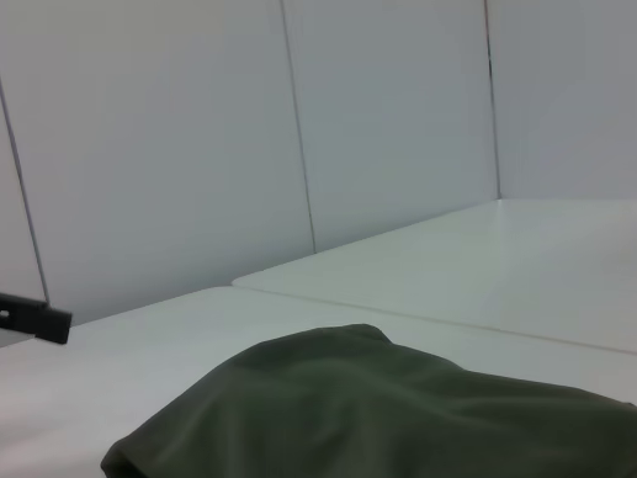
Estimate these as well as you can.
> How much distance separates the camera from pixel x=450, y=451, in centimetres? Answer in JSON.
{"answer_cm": 35.8}
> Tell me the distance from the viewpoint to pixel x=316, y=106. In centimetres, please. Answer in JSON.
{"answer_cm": 111.2}
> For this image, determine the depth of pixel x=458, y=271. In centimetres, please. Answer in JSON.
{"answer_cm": 88.7}
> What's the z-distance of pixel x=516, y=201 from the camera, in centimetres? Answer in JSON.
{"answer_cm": 132.3}
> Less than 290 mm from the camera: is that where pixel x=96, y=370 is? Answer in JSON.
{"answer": false}
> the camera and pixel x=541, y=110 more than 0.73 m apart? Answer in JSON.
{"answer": true}
